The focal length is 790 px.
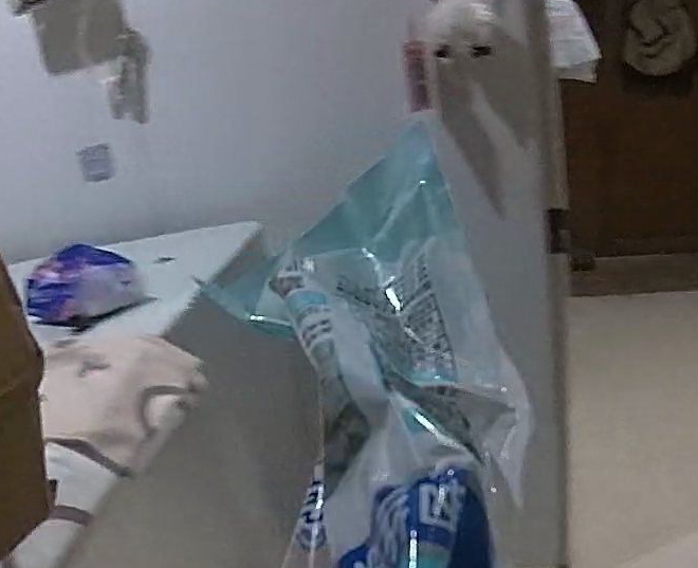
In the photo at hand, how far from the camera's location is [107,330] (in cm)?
74.8

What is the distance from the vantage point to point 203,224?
120.0cm

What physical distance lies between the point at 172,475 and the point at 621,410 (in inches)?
63.75

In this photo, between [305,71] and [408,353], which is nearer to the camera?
[408,353]

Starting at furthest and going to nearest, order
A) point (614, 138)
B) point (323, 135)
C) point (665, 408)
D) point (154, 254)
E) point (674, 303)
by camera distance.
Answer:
point (614, 138), point (674, 303), point (665, 408), point (323, 135), point (154, 254)

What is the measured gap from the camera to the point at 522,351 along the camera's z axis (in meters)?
1.193

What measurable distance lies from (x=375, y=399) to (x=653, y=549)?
1.466m

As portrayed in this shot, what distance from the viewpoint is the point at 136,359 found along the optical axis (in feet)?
2.040

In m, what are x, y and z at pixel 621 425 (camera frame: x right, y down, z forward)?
(0.695, 0.347, 1.901)

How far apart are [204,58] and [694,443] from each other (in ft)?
4.668

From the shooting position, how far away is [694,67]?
292.1cm

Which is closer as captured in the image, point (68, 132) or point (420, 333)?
point (420, 333)

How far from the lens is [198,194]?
1187mm

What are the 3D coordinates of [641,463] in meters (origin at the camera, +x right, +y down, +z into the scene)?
(0.686, 0.406, 1.719)

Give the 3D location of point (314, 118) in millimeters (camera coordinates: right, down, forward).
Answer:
(-51, -242, 1131)

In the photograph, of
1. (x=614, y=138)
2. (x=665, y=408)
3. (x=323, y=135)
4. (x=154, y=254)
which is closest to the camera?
(x=154, y=254)

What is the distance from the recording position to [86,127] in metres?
1.178

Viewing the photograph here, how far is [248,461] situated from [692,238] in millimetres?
2778

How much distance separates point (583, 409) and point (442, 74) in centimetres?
122.8

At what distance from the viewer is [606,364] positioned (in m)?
2.278

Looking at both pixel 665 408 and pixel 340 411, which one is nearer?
pixel 340 411

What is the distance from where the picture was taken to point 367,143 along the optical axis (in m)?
1.131

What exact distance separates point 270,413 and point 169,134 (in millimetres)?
473
